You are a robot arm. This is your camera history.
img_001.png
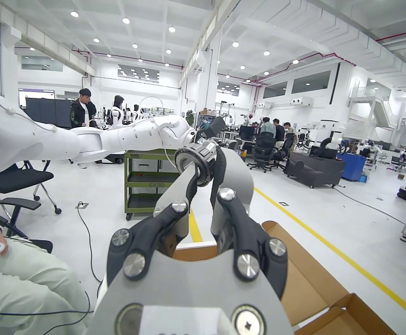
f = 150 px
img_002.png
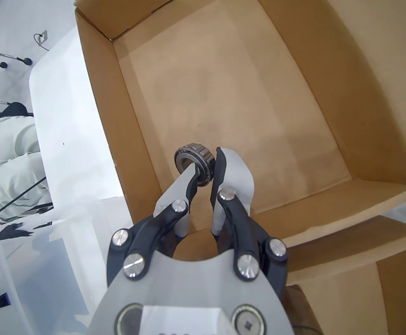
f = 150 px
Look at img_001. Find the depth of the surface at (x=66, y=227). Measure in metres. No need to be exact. 1.4 m
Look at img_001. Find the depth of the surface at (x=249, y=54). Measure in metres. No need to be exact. 5.4 m
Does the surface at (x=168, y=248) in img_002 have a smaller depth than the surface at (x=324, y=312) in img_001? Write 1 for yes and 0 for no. 1
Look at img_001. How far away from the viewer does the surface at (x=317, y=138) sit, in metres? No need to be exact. 3.1 m
